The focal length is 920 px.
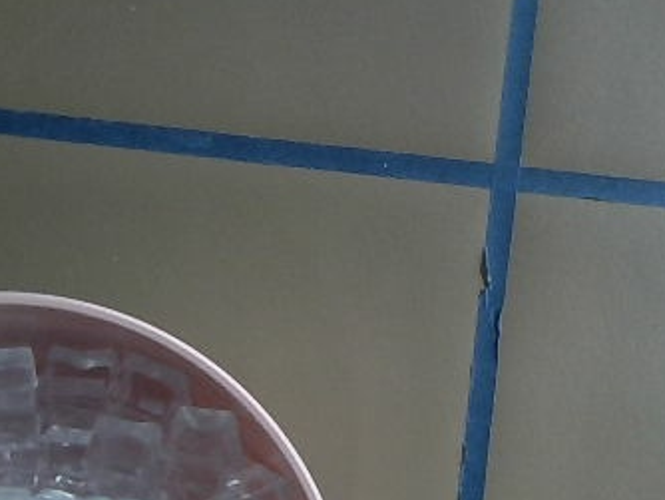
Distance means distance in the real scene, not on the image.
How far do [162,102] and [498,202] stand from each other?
13.8 cm

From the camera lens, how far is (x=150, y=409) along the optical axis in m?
0.315

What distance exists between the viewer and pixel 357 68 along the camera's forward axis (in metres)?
0.369

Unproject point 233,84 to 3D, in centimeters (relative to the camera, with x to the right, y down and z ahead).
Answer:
(-3.8, -6.4, 37.0)

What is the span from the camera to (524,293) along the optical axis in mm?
358

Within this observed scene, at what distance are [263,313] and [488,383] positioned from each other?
9.2 centimetres

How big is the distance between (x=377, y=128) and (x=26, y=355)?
0.156 metres

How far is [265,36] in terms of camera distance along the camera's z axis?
37.1 cm

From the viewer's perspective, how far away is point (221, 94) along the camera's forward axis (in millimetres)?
370

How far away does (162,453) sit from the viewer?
312 millimetres

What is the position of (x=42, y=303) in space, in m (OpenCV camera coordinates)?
(-0.083, 0.016, 0.269)

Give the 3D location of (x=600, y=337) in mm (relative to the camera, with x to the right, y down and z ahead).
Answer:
(105, 34, 356)

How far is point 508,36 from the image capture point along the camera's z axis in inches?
14.48

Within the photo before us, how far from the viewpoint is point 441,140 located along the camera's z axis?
36.5 cm

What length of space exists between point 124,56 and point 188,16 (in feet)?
0.097

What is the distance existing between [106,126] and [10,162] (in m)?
0.040

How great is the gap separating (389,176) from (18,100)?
0.148m

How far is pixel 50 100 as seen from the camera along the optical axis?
37.2 cm
